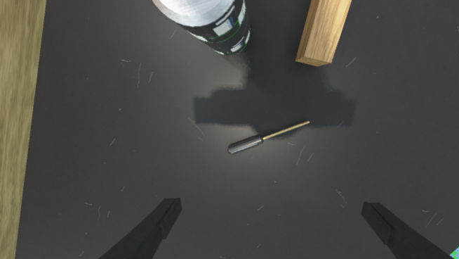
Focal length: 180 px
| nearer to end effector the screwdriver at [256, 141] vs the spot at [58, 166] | The screwdriver at [256, 141] |
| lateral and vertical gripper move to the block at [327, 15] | Right 2.3 in and up 5.1 in |
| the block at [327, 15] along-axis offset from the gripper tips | 4.4 in |
